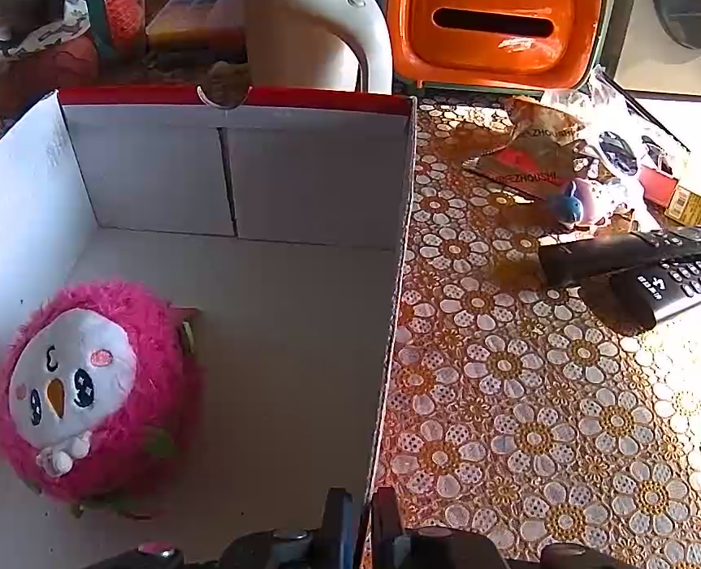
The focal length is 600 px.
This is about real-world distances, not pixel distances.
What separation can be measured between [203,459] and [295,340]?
0.08 m

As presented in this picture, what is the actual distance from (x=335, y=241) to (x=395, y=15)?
0.22m

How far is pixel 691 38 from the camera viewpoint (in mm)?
1605

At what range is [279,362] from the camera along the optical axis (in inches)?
12.25

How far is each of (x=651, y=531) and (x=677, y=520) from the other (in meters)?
0.02

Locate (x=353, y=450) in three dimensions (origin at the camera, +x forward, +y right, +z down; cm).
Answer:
(27.5, 0.1, 7.6)

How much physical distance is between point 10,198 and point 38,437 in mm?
149

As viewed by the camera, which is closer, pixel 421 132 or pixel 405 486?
pixel 405 486

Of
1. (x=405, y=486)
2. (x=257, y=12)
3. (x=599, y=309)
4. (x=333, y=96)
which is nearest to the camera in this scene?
(x=405, y=486)

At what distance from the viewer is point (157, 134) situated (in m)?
0.33

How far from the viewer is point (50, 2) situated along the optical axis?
1.530 ft

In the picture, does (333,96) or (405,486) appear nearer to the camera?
(405,486)

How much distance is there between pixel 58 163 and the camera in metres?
0.33

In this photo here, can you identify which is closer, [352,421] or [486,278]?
[352,421]

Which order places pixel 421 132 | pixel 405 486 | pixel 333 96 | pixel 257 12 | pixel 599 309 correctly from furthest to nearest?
pixel 421 132, pixel 257 12, pixel 599 309, pixel 333 96, pixel 405 486

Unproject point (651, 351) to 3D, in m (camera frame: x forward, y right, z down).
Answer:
(0.322, 0.174, 0.035)

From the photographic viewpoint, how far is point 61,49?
489mm

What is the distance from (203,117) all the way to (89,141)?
78mm

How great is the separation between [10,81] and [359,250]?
15.92 inches

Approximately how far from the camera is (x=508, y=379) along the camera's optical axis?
30.8cm

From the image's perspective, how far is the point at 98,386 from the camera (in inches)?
8.27

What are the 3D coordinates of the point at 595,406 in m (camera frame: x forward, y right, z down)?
(0.296, 0.129, 0.061)

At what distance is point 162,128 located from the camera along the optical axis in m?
0.32
